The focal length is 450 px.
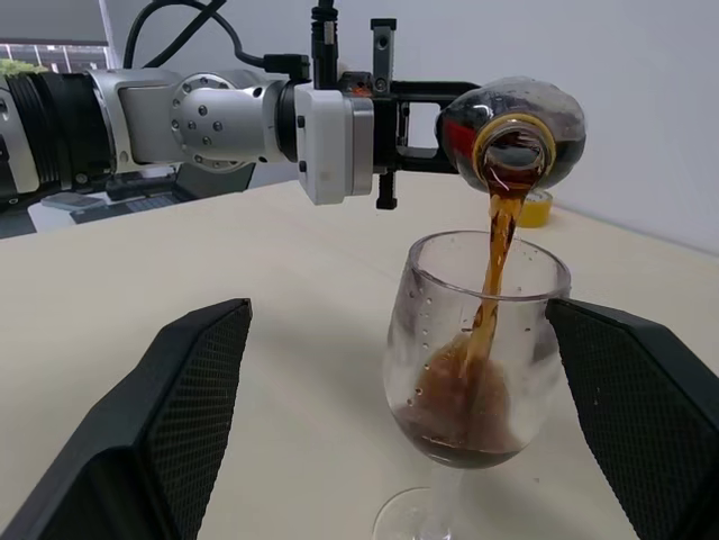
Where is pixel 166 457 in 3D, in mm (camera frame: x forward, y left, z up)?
(61, 26, -26)

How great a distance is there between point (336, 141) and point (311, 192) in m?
0.03

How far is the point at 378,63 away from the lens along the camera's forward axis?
216 mm

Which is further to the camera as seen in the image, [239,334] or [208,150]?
[208,150]

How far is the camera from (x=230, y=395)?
0.287ft

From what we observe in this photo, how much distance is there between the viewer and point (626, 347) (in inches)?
2.93

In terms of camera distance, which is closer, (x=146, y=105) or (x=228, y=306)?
(x=228, y=306)

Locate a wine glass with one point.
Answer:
(467, 422)

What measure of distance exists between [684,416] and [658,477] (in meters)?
0.01

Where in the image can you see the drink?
[494,253]

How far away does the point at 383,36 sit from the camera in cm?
20.9

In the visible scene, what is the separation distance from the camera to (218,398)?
7.9 cm

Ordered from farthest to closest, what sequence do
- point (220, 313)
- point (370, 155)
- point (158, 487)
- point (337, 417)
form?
point (337, 417) > point (370, 155) > point (220, 313) > point (158, 487)

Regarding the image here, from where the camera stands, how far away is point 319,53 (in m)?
0.21

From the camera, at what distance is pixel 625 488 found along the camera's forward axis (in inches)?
2.88

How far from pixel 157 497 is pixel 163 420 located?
0.01 metres

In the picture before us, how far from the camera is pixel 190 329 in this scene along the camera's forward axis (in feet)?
0.25

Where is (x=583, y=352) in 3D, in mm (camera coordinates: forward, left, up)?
(88, -46, -16)

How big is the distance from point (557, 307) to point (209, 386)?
0.08 m
